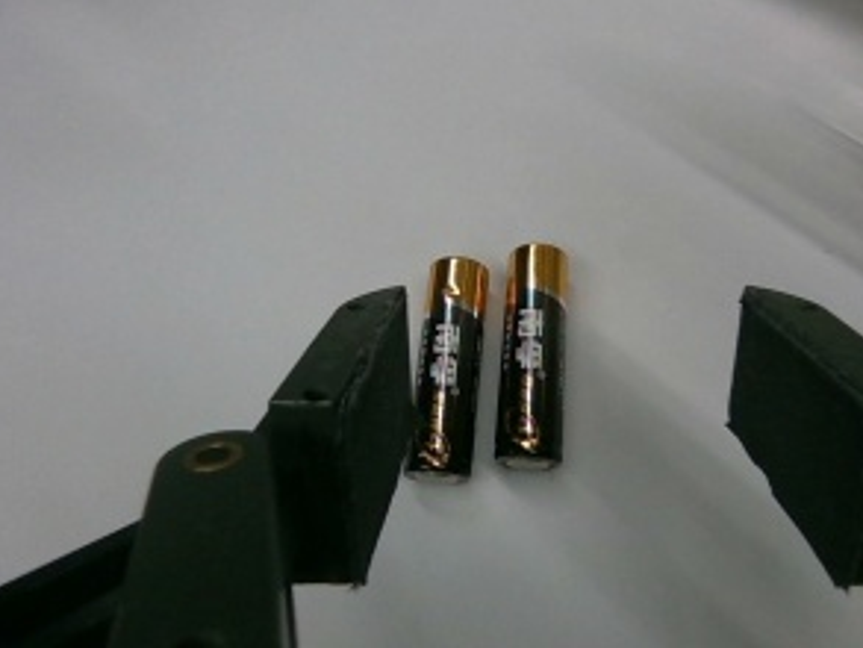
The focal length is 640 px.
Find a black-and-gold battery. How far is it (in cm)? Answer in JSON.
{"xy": [446, 384], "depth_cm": 13.7}
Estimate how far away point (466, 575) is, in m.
0.129
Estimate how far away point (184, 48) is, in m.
0.207
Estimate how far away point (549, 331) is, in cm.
14.2
